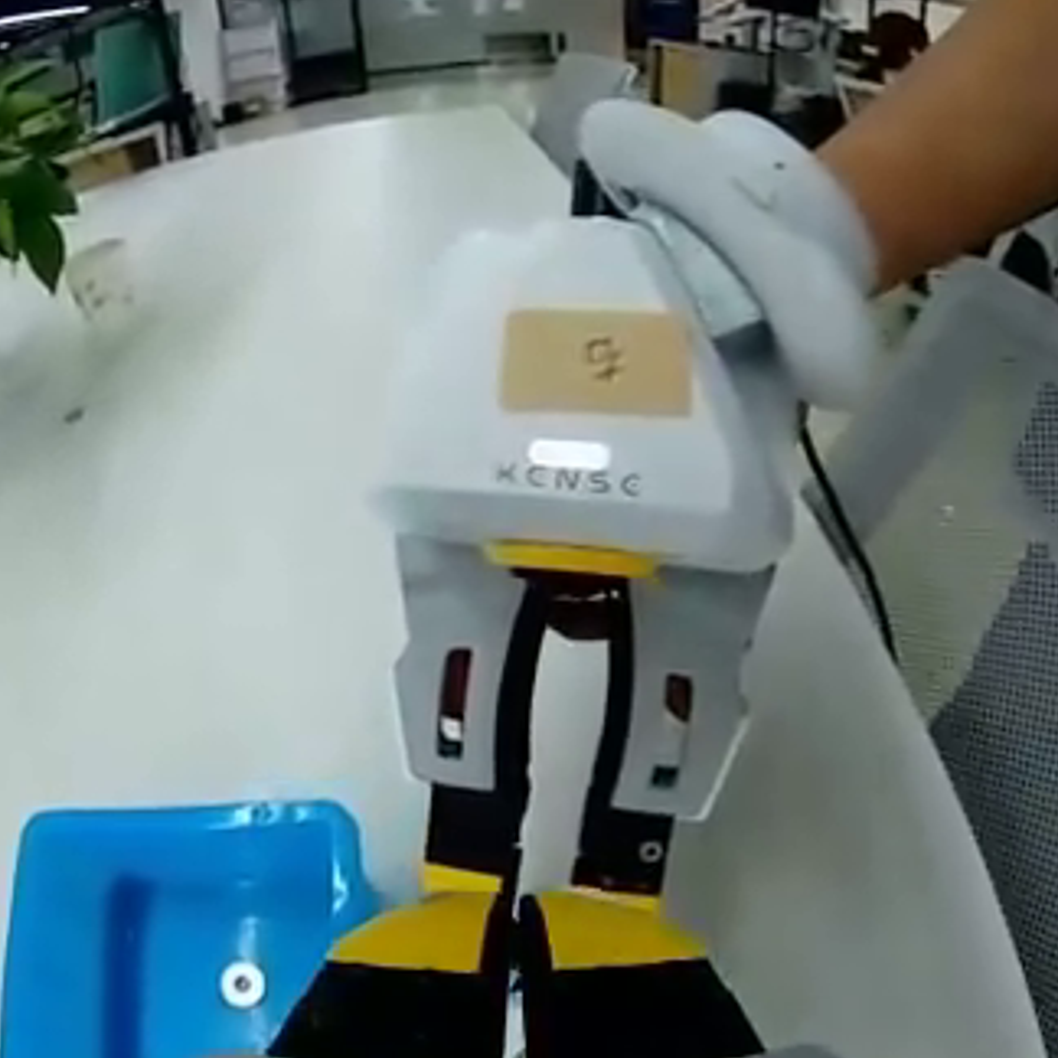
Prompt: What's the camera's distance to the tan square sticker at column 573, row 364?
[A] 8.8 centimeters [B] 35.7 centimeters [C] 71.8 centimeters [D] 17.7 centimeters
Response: [A] 8.8 centimeters

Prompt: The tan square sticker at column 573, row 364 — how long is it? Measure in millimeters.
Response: 24 millimeters.

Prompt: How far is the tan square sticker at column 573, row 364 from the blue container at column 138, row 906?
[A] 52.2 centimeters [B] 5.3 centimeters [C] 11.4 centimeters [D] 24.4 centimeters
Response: [D] 24.4 centimeters

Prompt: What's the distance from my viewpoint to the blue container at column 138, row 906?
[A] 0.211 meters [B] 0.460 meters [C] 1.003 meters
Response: [A] 0.211 meters

